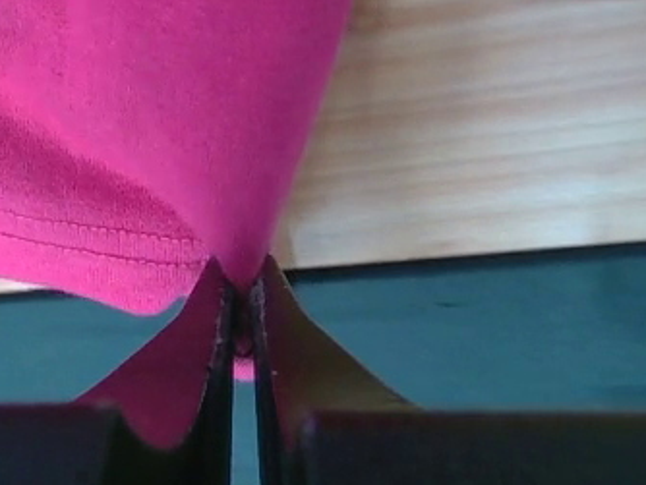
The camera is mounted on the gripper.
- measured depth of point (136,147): 132 mm
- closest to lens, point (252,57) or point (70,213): Point (252,57)
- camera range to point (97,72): 123 mm
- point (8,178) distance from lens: 139 mm
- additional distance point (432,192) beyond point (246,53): 21 mm
